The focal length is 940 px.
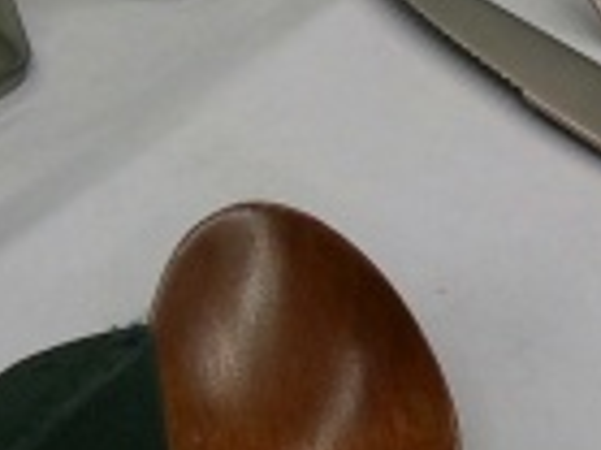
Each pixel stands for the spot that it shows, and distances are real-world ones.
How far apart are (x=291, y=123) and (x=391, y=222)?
34 millimetres

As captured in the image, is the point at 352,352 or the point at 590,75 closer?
the point at 352,352

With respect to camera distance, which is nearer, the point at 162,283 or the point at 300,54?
the point at 162,283

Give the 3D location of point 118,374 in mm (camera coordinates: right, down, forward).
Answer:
(-14, 12, 79)

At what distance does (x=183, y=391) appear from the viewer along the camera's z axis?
0.461ft

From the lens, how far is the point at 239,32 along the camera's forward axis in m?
0.22

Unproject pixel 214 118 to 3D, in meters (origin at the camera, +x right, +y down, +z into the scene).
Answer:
(-0.016, -0.021, 0.202)

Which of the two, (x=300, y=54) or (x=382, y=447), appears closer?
(x=382, y=447)

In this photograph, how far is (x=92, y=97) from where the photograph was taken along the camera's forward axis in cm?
20.8

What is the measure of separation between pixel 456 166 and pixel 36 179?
0.256 feet

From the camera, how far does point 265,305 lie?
0.15 meters

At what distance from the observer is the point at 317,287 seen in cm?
15.0

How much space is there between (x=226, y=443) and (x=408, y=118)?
3.45 inches

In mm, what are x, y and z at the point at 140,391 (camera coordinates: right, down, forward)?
(-13, 14, 82)

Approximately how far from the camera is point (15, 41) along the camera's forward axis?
20.7cm

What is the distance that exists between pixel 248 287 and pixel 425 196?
0.158ft

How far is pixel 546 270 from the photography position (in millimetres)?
168

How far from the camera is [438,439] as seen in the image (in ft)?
0.44

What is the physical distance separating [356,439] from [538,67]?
0.10m

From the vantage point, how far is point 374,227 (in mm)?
179

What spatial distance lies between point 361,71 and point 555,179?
51 mm
